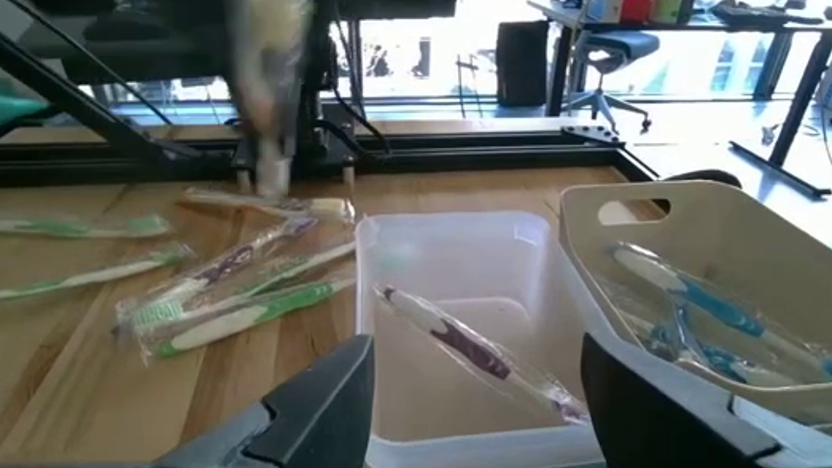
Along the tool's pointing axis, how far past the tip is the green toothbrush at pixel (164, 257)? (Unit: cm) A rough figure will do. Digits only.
28
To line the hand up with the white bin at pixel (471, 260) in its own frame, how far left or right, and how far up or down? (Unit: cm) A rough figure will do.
right by 1, then down by 7
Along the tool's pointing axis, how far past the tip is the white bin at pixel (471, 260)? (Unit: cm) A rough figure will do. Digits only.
24
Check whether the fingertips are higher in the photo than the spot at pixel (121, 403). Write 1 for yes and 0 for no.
1
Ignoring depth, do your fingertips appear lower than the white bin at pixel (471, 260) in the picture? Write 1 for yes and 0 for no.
1
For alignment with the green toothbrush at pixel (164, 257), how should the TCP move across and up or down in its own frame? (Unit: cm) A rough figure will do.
left by 23, then down by 8
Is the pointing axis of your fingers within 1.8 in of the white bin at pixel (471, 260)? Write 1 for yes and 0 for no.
0
